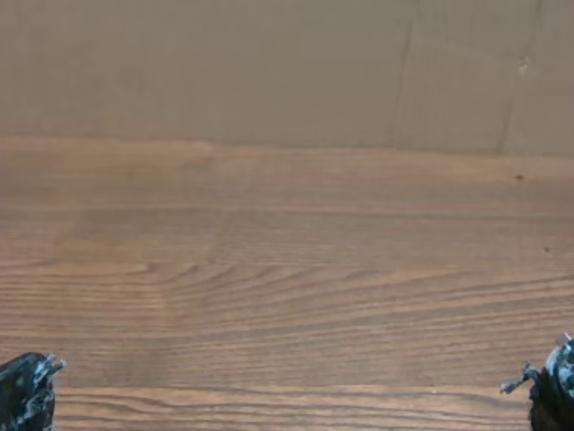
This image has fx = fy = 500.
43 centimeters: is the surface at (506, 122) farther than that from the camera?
yes

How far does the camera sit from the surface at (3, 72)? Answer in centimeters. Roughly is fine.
That's 57 centimeters.

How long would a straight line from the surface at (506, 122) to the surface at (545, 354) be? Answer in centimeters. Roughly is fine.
About 37 centimeters.

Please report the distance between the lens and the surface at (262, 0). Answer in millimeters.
The depth is 541 millimeters.

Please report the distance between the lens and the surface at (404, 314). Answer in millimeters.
Somewhere near 364 millimeters.

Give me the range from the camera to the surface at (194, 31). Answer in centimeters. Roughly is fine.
About 55 centimeters from the camera.

